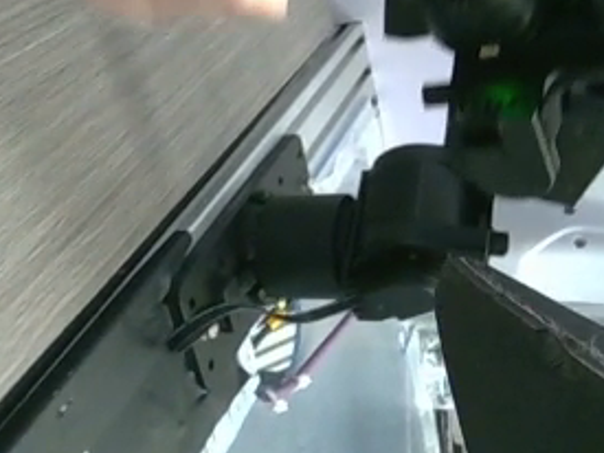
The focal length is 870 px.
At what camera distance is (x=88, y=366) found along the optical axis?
15.03 inches

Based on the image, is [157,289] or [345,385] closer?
[157,289]

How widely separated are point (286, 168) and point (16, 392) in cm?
28.2

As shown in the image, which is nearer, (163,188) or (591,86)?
(591,86)

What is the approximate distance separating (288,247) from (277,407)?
0.13 metres

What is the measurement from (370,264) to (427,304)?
3.6 cm

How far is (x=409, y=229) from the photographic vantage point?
1.485 ft

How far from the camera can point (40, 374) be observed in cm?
35.5

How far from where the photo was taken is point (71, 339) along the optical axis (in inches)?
14.73

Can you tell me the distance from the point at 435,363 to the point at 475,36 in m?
0.70

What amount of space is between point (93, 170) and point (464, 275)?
0.28 meters

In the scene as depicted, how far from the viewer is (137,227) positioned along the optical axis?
424mm

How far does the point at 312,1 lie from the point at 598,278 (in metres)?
0.33

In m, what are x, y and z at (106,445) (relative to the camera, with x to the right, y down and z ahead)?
(-0.089, 0.099, 0.393)

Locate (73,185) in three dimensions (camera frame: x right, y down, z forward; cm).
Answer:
(-10.1, -1.8, 37.4)

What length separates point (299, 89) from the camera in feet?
2.09

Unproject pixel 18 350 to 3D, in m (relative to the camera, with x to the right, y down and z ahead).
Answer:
(-0.114, 0.050, 0.340)

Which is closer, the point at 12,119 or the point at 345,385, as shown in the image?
the point at 12,119

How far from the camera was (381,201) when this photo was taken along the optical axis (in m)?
0.47

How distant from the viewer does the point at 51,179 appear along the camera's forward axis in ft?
1.18

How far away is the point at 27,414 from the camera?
0.34m

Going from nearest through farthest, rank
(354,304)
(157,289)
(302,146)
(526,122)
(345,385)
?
(526,122) → (157,289) → (354,304) → (302,146) → (345,385)

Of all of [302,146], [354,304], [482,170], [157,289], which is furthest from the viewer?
[302,146]
